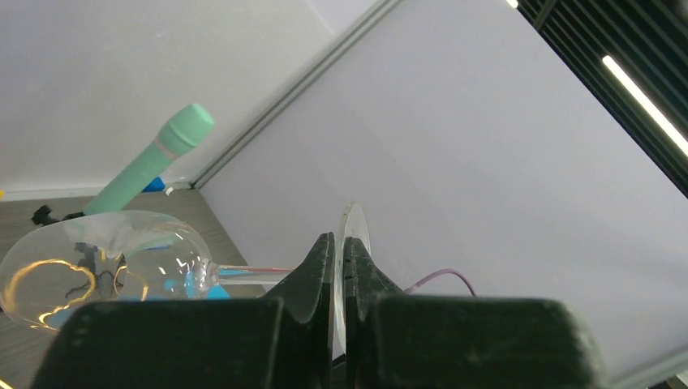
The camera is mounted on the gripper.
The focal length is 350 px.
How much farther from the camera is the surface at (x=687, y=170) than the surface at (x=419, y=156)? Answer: 187.0 centimeters
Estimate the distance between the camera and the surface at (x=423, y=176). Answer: 86.6 centimeters
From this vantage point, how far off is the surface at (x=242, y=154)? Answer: 100.2 centimeters
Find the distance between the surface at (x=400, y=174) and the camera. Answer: 88.1 centimeters
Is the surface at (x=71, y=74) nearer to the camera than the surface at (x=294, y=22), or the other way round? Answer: the surface at (x=71, y=74)
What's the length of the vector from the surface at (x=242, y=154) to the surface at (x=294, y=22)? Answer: 41.7 centimeters
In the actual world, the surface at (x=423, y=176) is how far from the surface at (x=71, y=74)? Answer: 70.3 centimeters
